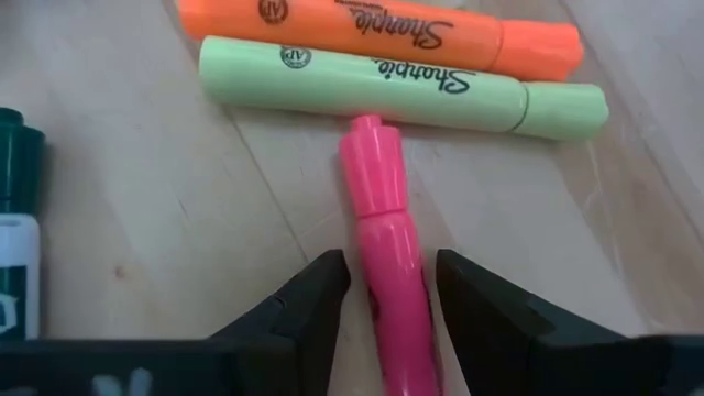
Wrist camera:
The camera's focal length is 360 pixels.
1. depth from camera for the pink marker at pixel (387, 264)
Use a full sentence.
The camera sees the pink marker at pixel (387, 264) at a depth of 0.090 m.
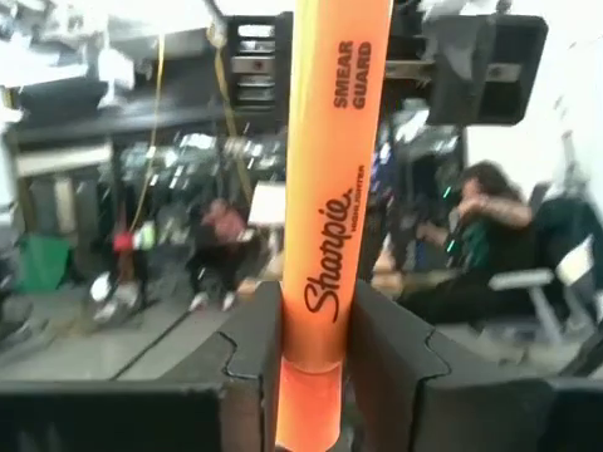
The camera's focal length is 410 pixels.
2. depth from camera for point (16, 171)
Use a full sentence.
The camera sees point (16, 171) at a depth of 4.704 m.
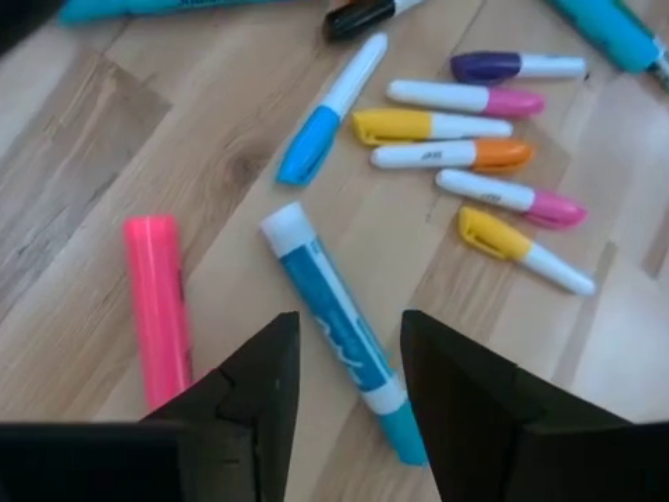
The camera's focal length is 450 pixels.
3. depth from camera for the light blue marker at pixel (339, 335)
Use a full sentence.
The camera sees the light blue marker at pixel (339, 335) at a depth of 0.180 m.
